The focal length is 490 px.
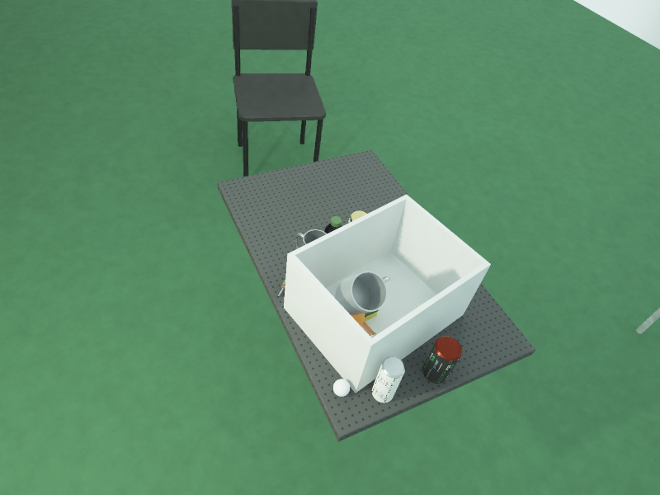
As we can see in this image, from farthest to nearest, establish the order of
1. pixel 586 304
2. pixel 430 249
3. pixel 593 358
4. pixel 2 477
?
pixel 586 304 → pixel 593 358 → pixel 2 477 → pixel 430 249

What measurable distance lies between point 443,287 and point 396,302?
138mm

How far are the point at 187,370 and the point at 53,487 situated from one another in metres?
0.570

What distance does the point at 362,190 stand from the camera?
5.471ft

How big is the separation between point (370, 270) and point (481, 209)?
5.194 feet

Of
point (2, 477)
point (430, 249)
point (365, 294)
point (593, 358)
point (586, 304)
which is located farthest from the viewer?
point (586, 304)

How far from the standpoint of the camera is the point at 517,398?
2.017m

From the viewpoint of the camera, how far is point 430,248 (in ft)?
4.383

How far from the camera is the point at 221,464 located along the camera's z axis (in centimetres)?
171.7

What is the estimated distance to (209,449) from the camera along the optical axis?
5.735 ft

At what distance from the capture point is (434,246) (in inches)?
51.89

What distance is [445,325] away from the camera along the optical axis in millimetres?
1305

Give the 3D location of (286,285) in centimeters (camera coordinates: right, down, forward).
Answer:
(-10.9, 9.5, 122.9)

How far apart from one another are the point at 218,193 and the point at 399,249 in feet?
4.849

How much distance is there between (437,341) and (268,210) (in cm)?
69.4

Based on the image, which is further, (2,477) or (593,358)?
(593,358)

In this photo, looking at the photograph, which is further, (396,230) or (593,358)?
(593,358)

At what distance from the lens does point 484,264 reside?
1196mm

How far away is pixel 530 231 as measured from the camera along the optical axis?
2719 millimetres

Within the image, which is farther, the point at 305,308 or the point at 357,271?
the point at 357,271

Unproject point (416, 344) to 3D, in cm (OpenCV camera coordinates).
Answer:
(21.9, 24.7, 123.8)

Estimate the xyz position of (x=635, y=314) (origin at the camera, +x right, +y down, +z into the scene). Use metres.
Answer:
(1.504, 0.331, 2.395)

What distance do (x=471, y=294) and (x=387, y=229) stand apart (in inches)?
11.41
